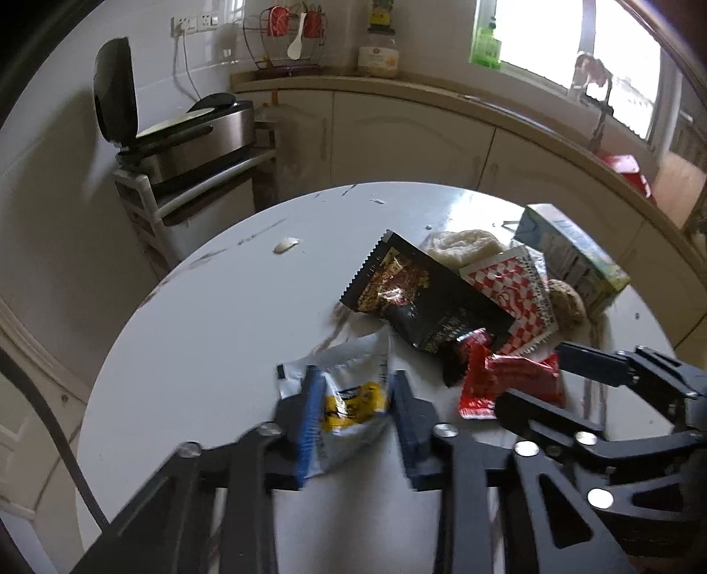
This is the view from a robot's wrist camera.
Estimate the extra distance from the camera to the surface at column 428, row 349 compared with the surface at column 460, row 445. Report lengths in inches.
3.7
Need depth of the white scrap at column 286, row 244 from the camera. Report lengths in inches.
9.7
Quick check: how far is the white scrap at column 286, row 244 from the white-and-yellow wrapper at column 349, row 398 (inches)?
6.4
What's the z-distance of the white-and-yellow wrapper at column 349, row 398 from the camera (inches)?
5.1
Distance from the surface at column 428, row 349 to the surface at column 561, row 448 (inches)?
4.0
Looking at this photo, what's the depth of the surface at column 346, row 441 (inches)?
4.9
quick q: the surface at column 326, row 530 under 6.7 inches from the cam? Write 1 for yes and 0 for no.
1
